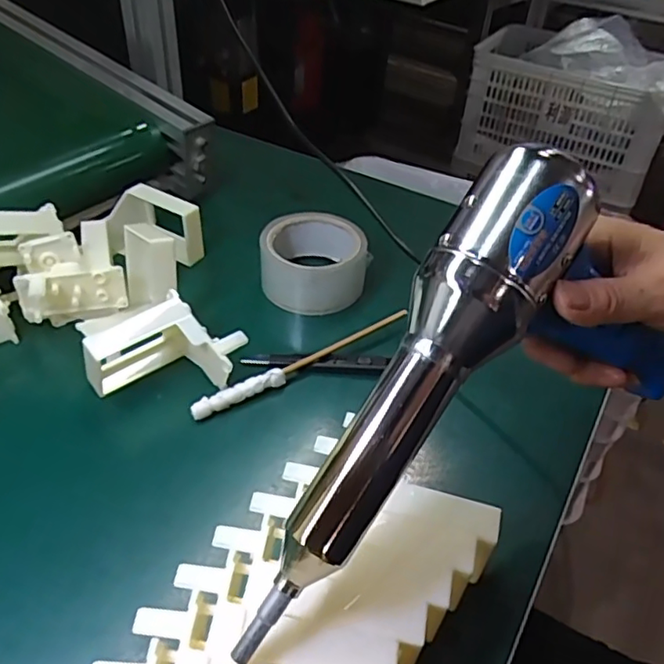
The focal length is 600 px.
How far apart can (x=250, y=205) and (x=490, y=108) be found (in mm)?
1322

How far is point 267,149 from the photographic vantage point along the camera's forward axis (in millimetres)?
727

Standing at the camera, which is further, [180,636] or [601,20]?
[601,20]

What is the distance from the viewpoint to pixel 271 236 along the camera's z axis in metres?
0.535

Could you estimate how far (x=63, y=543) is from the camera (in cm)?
35.9

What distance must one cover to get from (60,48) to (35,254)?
1.140 feet

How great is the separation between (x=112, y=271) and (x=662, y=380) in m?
0.387

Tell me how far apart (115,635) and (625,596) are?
1.242 meters

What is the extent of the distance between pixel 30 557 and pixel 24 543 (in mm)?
12

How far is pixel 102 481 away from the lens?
0.391 metres

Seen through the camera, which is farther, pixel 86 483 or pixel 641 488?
pixel 641 488

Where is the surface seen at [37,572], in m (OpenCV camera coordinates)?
(-0.169, 0.138, 0.343)

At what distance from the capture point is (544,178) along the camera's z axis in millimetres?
250

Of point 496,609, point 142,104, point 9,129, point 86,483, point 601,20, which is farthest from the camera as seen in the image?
point 601,20

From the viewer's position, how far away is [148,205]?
0.566m

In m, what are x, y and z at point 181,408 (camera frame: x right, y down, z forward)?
(-0.109, 0.055, 0.435)

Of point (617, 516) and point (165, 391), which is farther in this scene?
point (617, 516)

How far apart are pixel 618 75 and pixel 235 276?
1559mm

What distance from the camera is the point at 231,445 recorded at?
416mm

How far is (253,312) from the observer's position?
0.540 m

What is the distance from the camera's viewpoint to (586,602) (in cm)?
124.6

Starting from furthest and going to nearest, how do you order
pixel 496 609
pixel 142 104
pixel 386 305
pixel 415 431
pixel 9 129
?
pixel 9 129 > pixel 142 104 > pixel 386 305 > pixel 496 609 > pixel 415 431

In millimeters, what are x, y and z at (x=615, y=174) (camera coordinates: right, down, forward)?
(797, -443, 1683)
